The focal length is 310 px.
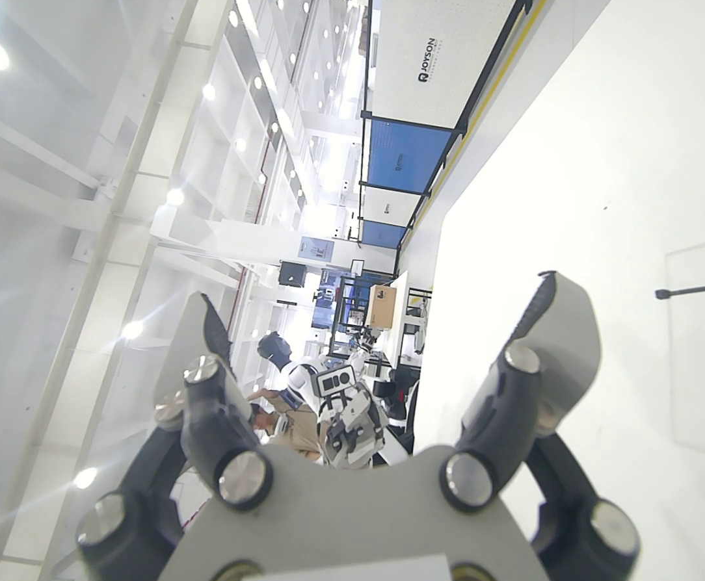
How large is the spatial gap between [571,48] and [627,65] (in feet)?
5.44

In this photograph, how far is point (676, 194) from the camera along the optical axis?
0.18 meters

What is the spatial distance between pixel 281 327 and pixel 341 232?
2.16 m

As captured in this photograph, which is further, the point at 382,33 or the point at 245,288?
the point at 245,288

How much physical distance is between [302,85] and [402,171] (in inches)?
140.16

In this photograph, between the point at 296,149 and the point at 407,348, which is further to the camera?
the point at 296,149

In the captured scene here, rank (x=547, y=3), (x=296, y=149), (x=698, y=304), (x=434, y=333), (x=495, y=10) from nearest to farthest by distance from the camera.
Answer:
1. (x=698, y=304)
2. (x=434, y=333)
3. (x=547, y=3)
4. (x=495, y=10)
5. (x=296, y=149)

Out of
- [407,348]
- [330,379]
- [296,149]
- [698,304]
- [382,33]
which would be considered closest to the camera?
[698,304]

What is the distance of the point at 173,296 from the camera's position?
4.74 m

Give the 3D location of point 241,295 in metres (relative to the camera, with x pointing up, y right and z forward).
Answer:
(-0.069, -2.099, 5.807)

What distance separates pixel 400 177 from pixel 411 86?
4.193 feet

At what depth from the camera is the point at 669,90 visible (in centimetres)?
19.2

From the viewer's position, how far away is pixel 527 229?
1.176 ft

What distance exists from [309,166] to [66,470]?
5.51m

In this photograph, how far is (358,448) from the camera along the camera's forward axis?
373 millimetres

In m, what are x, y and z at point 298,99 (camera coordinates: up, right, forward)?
(3.743, -0.997, 5.570)

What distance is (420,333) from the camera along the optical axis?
10.503 ft

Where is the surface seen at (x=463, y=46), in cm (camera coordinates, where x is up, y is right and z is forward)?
(185.7, 85.4, 208.6)

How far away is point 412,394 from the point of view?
200.8 centimetres

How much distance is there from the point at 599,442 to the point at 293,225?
20.322ft

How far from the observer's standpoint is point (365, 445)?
1.227 feet

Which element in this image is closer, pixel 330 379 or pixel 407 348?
pixel 330 379

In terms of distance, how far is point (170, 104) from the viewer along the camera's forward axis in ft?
13.25
